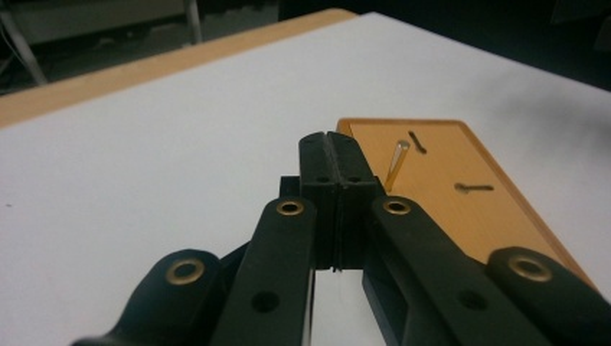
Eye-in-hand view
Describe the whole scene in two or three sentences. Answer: A black gripper with closed jaws reaches over a white surface with a wooden edge. To the right lies an orange-brown wooden board with a thin upright peg and two dark keyhole-like slots. The background beyond the table is dark.
How far does the camera sit from pixel (322, 113)? (Unit: cm) Answer: 31.3
How far away from the viewer does pixel (136, 260) sit? (Unit: cm) Answer: 18.1
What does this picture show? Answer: It shows a black gripper over a white tabletop, next to a wooden board with a peg and dark slots.
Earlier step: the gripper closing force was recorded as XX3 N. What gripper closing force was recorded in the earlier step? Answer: XX3 N
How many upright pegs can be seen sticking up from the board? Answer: One
How far away does the white sheet seen at (166, 166) sit from the point where this was shot? (Unit: cm) Answer: 23.9
